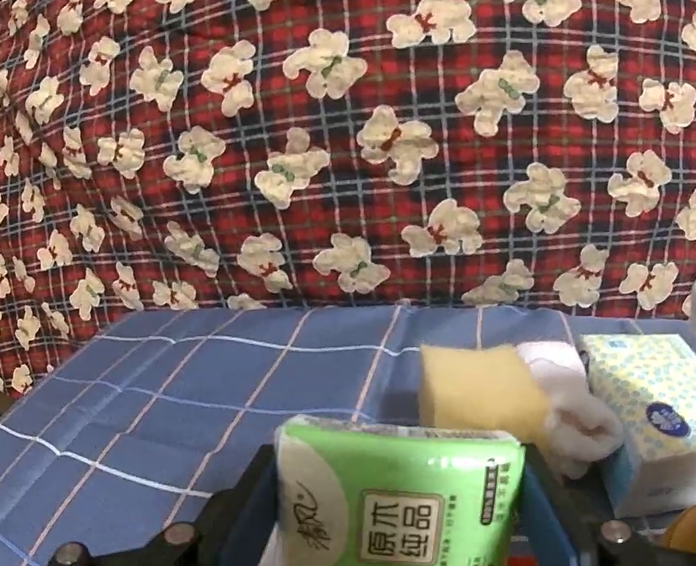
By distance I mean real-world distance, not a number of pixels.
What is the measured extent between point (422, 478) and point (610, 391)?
0.16 metres

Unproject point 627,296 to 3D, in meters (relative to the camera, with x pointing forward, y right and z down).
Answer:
(0.381, 0.311, 0.005)

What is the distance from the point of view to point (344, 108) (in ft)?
1.15

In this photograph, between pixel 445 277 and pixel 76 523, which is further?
pixel 445 277

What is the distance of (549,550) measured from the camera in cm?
6.7

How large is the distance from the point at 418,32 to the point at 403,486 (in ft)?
1.16

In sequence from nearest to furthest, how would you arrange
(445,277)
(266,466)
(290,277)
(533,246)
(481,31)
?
(266,466), (481,31), (533,246), (445,277), (290,277)

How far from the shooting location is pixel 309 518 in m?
0.09

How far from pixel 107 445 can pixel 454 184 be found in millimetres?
369

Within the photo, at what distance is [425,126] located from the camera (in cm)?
34.6

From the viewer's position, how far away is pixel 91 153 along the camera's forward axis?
413 millimetres

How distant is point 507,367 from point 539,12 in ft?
1.04

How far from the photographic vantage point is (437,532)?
0.09 metres

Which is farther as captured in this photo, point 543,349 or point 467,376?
point 543,349

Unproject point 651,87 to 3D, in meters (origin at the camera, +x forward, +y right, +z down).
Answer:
(0.284, 0.281, -0.207)

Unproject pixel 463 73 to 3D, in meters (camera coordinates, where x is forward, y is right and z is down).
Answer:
(0.319, 0.095, -0.189)

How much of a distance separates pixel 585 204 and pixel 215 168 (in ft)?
1.22

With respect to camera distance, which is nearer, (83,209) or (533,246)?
(533,246)

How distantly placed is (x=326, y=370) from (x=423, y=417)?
15.2 centimetres

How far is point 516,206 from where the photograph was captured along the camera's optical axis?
362 millimetres

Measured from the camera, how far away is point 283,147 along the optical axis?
379 mm

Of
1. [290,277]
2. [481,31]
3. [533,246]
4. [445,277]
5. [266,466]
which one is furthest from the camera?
[290,277]

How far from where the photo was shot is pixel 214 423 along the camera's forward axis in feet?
0.90
